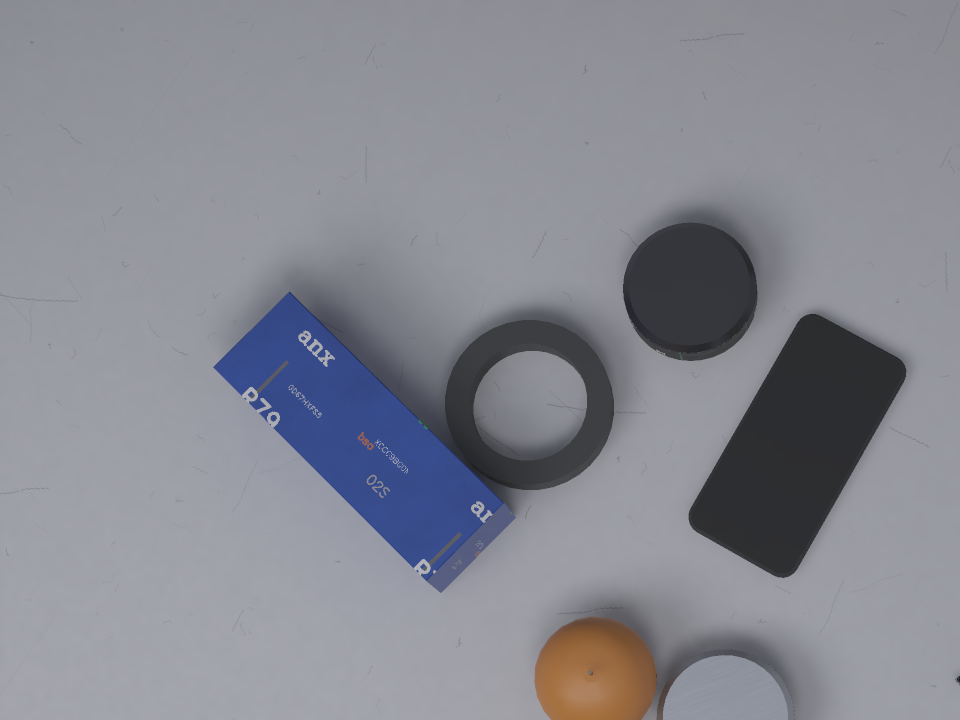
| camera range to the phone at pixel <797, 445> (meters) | 1.76 |
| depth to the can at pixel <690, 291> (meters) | 1.76 |
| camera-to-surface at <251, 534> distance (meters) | 1.80 |
